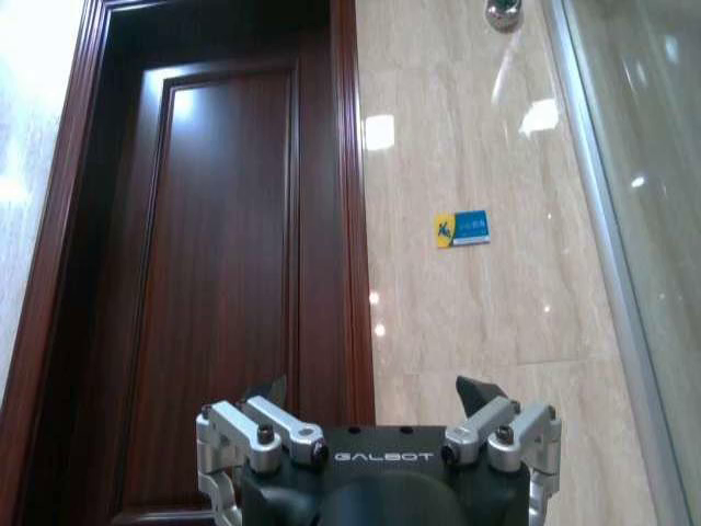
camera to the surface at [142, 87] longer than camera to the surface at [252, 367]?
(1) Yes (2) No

1

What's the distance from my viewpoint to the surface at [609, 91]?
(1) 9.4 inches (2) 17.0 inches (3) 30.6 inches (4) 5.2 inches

3

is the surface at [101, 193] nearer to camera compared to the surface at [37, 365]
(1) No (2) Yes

1

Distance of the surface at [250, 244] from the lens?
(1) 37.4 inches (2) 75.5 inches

1

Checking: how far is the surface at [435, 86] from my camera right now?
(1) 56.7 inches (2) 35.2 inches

2

